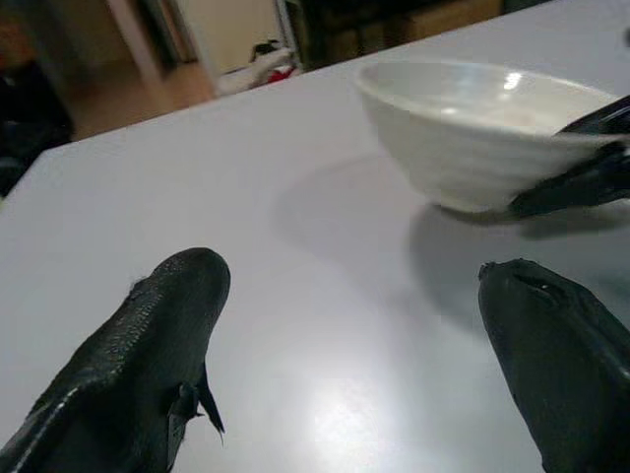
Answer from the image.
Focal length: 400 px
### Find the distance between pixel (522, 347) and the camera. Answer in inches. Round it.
3 inches

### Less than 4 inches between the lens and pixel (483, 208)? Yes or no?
No

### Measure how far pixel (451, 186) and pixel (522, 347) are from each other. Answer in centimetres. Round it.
14 centimetres

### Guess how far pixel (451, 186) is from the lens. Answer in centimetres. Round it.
21 centimetres

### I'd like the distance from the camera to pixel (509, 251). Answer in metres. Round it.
0.25 metres

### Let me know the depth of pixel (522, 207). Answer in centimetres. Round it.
20 centimetres

